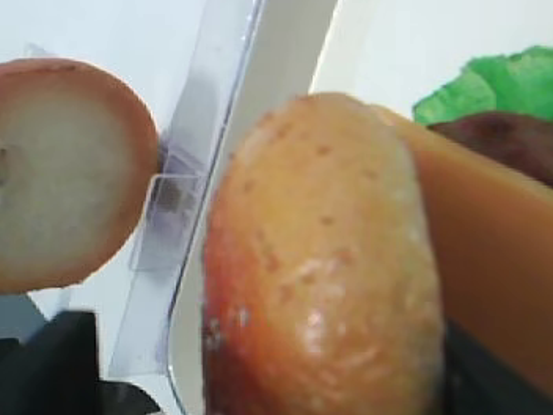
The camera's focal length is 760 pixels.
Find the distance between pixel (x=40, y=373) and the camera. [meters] Roughly 0.093m
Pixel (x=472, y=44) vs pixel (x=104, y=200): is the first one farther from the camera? No
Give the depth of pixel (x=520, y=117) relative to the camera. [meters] Roughly 0.161m
